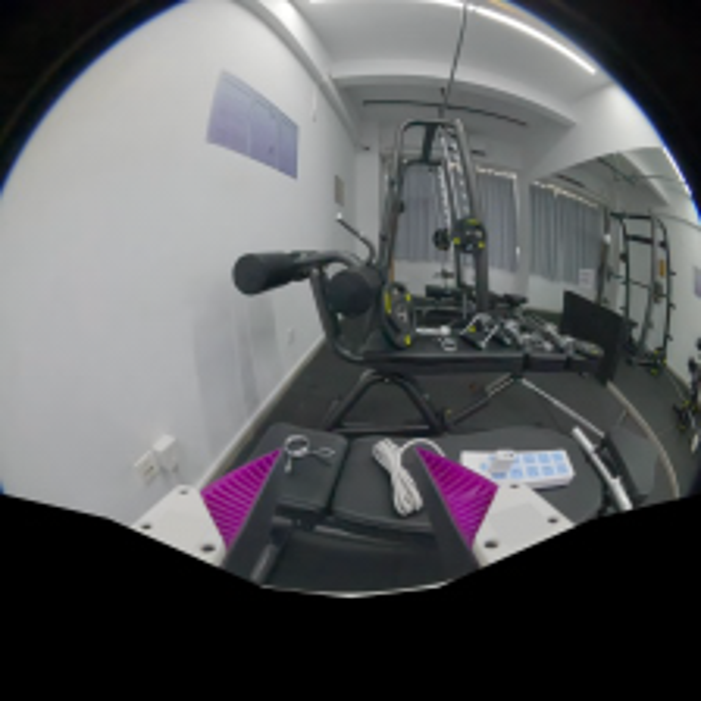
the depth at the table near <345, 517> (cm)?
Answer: The depth is 45.7 cm.
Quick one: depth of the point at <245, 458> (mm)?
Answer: 1216 mm from the camera.
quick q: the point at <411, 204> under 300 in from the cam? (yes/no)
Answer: yes
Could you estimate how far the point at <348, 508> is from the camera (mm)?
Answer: About 469 mm from the camera.
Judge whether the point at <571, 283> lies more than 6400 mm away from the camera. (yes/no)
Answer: no
